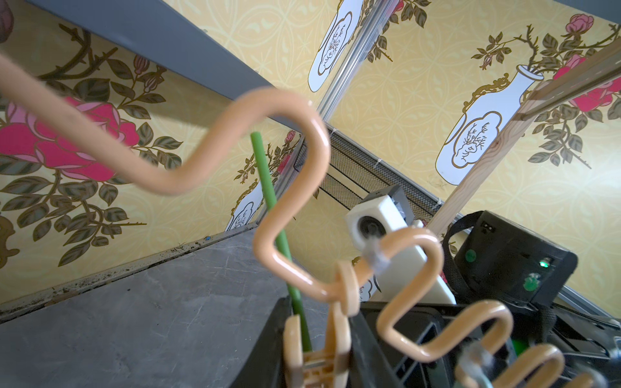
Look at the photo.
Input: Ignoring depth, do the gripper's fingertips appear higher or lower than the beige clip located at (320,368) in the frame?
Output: higher
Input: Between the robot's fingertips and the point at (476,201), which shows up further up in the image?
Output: the point at (476,201)
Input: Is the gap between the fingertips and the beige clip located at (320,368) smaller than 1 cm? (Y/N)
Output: N
